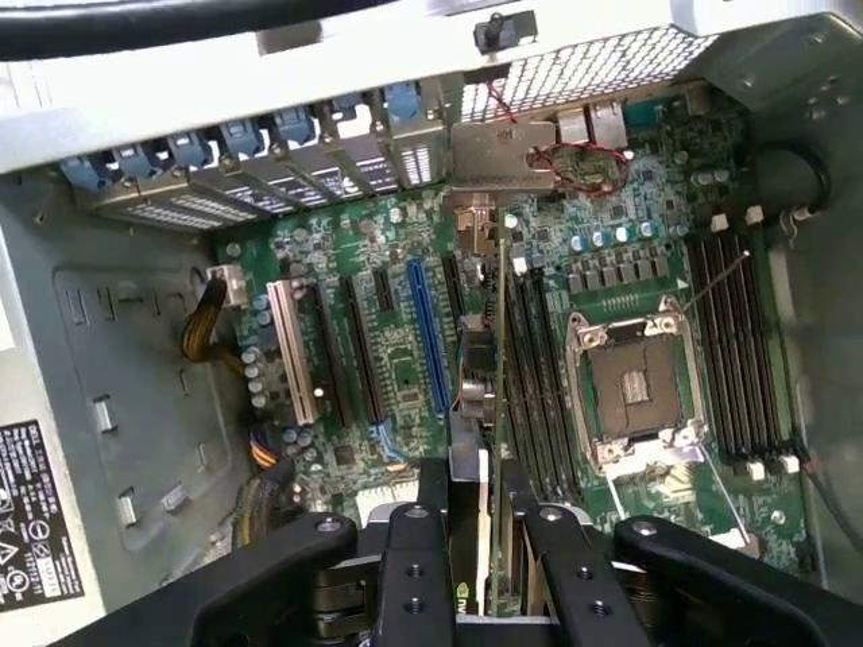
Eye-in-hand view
Looking at the CPU socket, how wide is it? Answer in inches.
Answer: 3.0
Where along the depth axis is the motherboard, counting from the camera? Answer in inches.
Answer: 12.5
